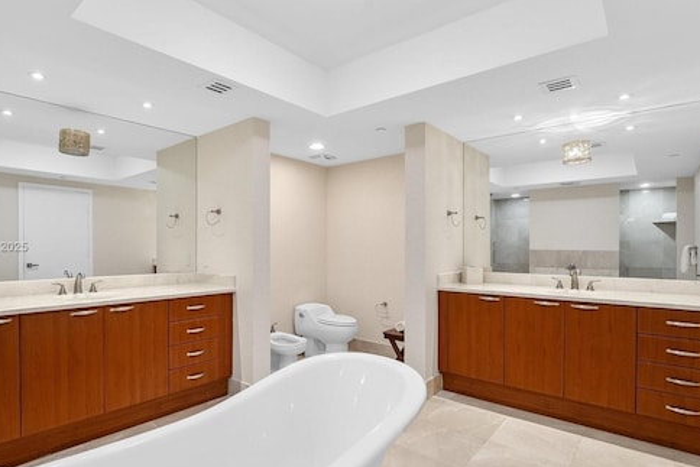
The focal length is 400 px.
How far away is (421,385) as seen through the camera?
1.78 metres

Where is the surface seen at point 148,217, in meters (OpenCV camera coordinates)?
(-1.67, -0.13, 3.18)

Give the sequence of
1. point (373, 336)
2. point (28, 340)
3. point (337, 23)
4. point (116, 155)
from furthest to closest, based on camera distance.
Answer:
point (373, 336)
point (116, 155)
point (337, 23)
point (28, 340)

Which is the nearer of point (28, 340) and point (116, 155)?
point (28, 340)

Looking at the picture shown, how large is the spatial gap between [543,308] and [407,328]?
39.0 inches

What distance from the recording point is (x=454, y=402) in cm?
320

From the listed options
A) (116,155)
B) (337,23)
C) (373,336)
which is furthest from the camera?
(373,336)

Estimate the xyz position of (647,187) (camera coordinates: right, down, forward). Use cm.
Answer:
(213, -33, 322)

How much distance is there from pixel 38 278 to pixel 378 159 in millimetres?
3338

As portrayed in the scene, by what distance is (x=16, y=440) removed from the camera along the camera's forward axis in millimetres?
1973

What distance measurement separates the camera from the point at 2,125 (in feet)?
8.15

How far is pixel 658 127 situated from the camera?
10.4 ft

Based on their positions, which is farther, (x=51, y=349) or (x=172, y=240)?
(x=172, y=240)

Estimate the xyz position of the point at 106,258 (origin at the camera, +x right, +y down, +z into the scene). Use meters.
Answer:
(-1.87, 0.19, 2.89)

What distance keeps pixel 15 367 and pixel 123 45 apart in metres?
1.78

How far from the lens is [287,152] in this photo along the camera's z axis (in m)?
4.18

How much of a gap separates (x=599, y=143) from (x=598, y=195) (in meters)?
0.39

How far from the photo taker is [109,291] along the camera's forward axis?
112 inches

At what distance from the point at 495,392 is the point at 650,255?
1.48 meters

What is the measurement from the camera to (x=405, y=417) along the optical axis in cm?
150

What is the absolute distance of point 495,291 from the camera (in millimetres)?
3195

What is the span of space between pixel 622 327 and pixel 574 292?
1.30ft

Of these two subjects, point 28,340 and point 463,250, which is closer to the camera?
point 28,340
